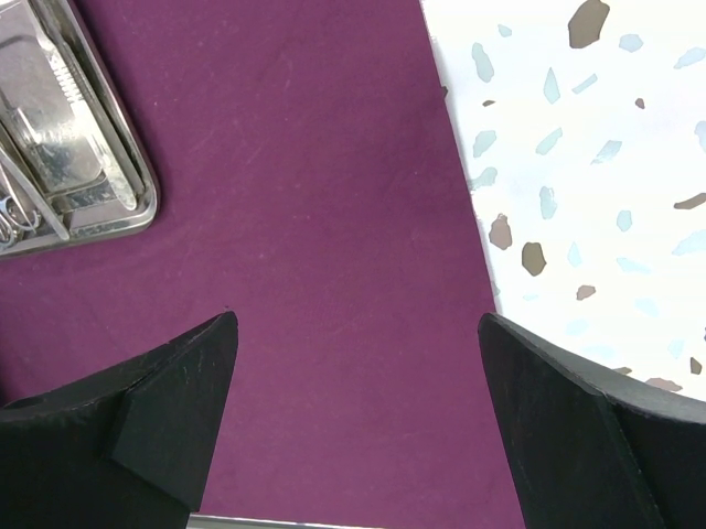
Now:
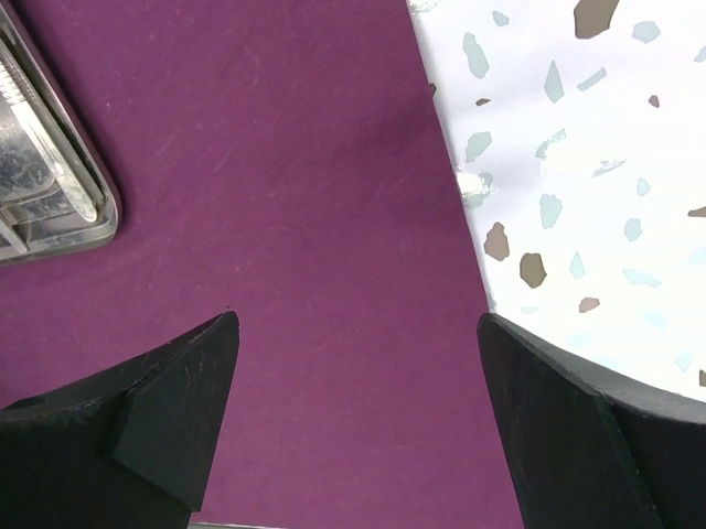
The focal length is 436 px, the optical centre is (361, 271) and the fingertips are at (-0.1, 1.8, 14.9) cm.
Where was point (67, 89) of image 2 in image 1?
[121, 90]
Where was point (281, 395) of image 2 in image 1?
[296, 380]
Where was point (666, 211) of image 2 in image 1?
[654, 203]
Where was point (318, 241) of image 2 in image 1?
[337, 230]
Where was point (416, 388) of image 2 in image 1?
[424, 374]
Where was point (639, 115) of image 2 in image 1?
[627, 115]
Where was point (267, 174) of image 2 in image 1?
[294, 167]
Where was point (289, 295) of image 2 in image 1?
[308, 282]
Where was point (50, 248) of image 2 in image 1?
[90, 235]
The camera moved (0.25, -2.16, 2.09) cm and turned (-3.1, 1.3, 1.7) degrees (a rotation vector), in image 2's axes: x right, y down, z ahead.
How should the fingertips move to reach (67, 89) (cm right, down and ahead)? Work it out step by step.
In image 1: (121, 90)
Lens distortion: small
Corrected for the turn = (121, 90) rotated by (3.1, -1.3, -1.7) degrees = (96, 67)
Disparity in x = 96 − 67 = 29 px
Pixels from centre = 96 − 361 = -265 px
Depth = (focal length × move right − pixels from centre × move ahead) ÷ disparity = (436 × 0.25 − (-265) × 2.09) ÷ 29 = (109 − (-553.85)) ÷ 29 = 662.85 ÷ 29 = 22.9 cm
Right of the camera ≈ -15.8 cm
Down from the camera ≈ -9.7 cm
Offset = (right, down, depth) − fingertips = (-15.8, -9.7, 22.9) − (-0.1, 1.8, 14.9) = (-15.7, -11.5, 8.0) cm
Between the fingers? no
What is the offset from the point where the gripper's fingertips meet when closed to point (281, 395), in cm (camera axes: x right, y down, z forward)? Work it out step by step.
In image 1: (296, 380)
Lens distortion: small
Corrected for the turn = (296, 380) rotated by (3.1, -1.3, -1.7) degrees = (290, 358)
Disparity in y = 358 − 395 = -37 px
Pixels from centre = 358 − 271 = 87 px
Depth = (focal length × move down − pixels from centre × move ahead) ÷ disparity = (436 × (-2.16) − 87 × 2.09) ÷ (-37) = (-941.76 − 181.83) ÷ (-37) = -1123.59 ÷ (-37) = 30.4 cm
Right of the camera = (x − centre x) × depth ÷ focal length = (281 − 361) × 30.4 ÷ 436 = -5.6 cm
Down from the camera = (y − centre y) × depth ÷ focal length = (395 − 271) × 30.4 ÷ 436 = 8.6 cm
Offset = (right, down, depth) − fingertips = (-5.6, 8.6, 30.4) − (-0.1, 1.8, 14.9) = (-5.5, 6.8, 15.5) cm
Between the fingers? no
